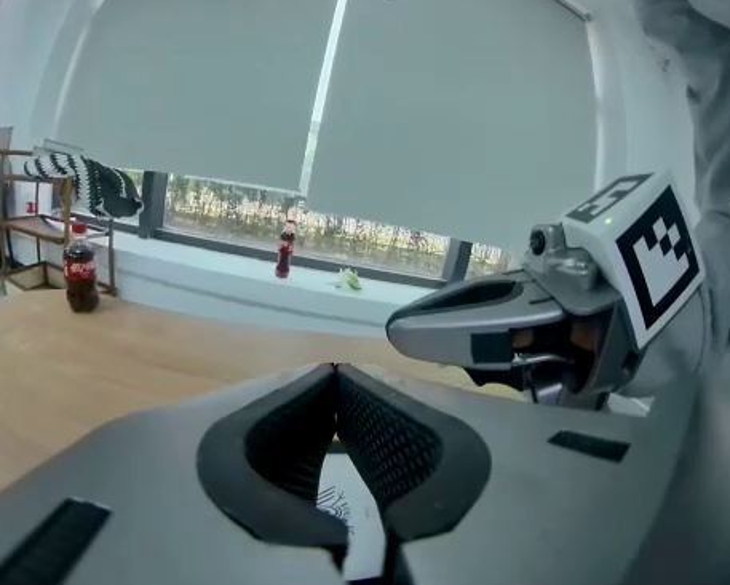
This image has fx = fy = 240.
Tell me the distance between point x=470, y=323 and point x=369, y=93.
1) 1.216 meters 2) 0.679 meters

1

how far is point x=219, y=45 from point x=427, y=328 in real life
1) 0.769 meters 2) 3.038 meters 3) 1.528 meters

3

Please compute the straight-line distance between point x=395, y=149 and point x=301, y=344.
1) 2.285 meters 2) 1.505 meters 3) 0.991 meters

3

Which has more distance from the camera: point x=301, y=344 or point x=369, y=93?
1) point x=369, y=93 2) point x=301, y=344

1

Compared with point x=427, y=328, is point x=395, y=149 closer to the camera?
1) Yes 2) No

2

Between point x=519, y=149 and point x=470, y=323, which is further from where the shot was taken?
1) point x=519, y=149 2) point x=470, y=323

1

